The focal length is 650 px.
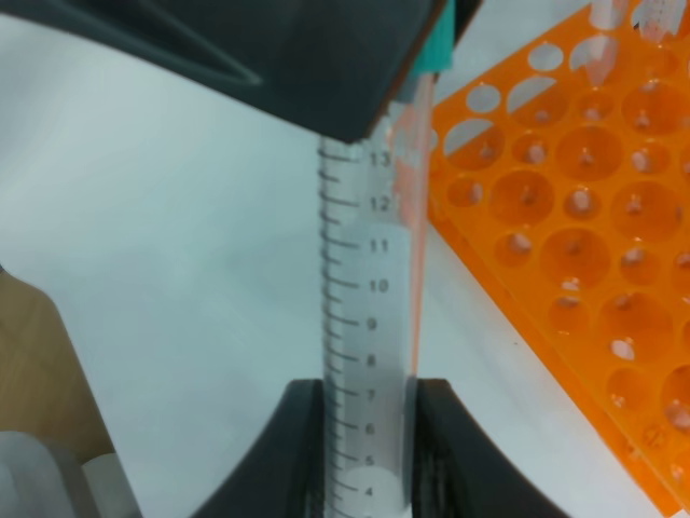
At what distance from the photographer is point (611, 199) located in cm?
26.9

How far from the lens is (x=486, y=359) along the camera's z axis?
0.313 m

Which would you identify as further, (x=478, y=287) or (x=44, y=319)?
(x=44, y=319)

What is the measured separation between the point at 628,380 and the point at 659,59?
0.465 feet

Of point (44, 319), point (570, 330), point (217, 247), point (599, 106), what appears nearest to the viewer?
point (570, 330)

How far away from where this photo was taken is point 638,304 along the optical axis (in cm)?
25.9

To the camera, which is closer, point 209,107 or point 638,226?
point 638,226

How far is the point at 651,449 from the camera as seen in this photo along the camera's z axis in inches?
9.49

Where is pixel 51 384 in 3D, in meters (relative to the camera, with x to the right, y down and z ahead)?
(-0.421, 0.178, 0.944)

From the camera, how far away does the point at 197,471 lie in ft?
1.051

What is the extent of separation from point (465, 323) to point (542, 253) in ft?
0.216

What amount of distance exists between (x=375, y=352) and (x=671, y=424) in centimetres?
18.9

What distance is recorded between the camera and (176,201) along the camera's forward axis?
37.7cm

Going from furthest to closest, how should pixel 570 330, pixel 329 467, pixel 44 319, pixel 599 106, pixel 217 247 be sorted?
pixel 44 319, pixel 217 247, pixel 599 106, pixel 570 330, pixel 329 467

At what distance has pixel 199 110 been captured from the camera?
1.300ft

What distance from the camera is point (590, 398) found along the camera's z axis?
28.3 centimetres

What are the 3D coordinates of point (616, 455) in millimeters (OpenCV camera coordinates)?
(116, 85, 287)

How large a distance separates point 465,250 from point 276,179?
0.389ft

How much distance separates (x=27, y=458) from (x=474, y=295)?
0.411 metres

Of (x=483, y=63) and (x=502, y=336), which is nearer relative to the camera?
(x=502, y=336)

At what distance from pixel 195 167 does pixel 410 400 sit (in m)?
0.303

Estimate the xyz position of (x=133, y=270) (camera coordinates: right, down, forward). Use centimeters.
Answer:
(-11.9, 0.6, 36.7)

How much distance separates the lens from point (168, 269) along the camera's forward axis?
363 mm
